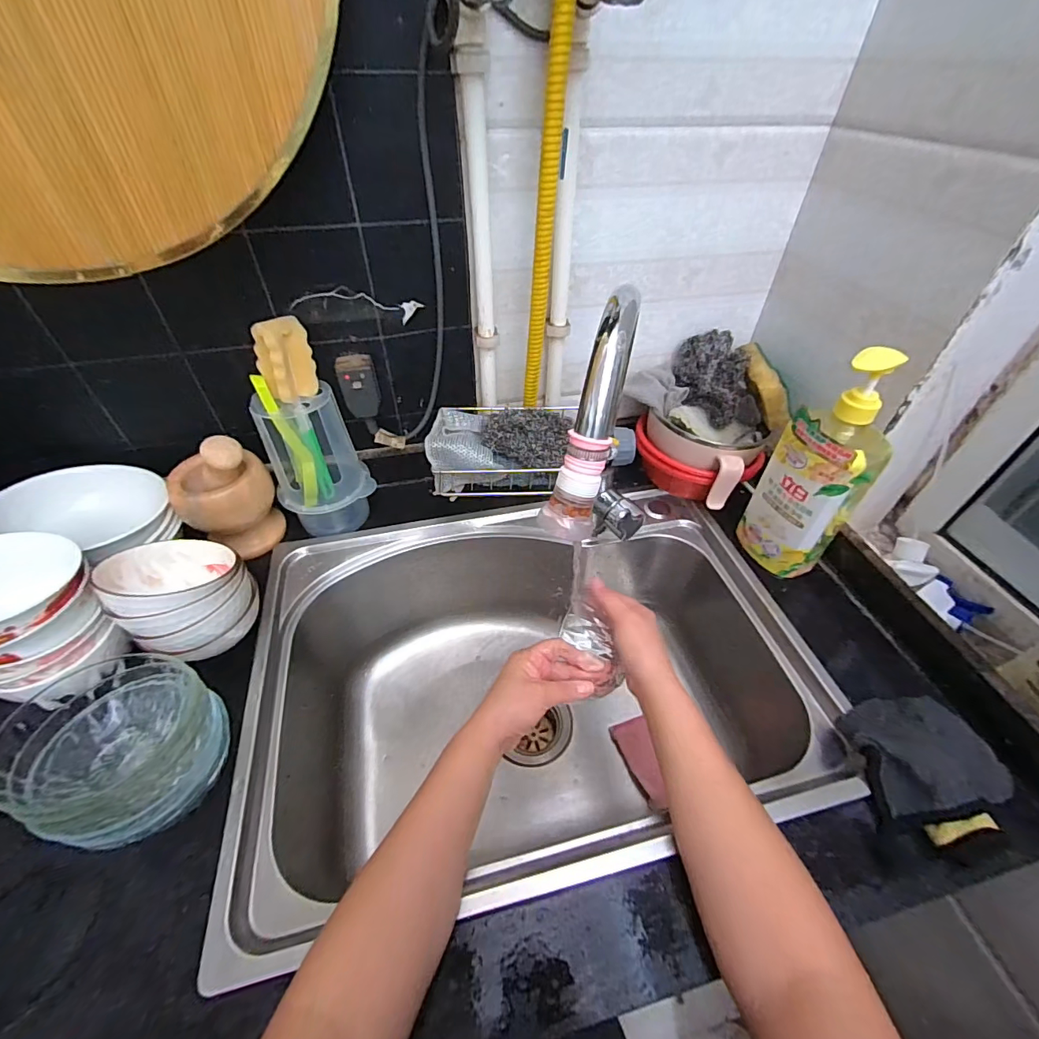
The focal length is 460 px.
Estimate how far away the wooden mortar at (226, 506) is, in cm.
54.9
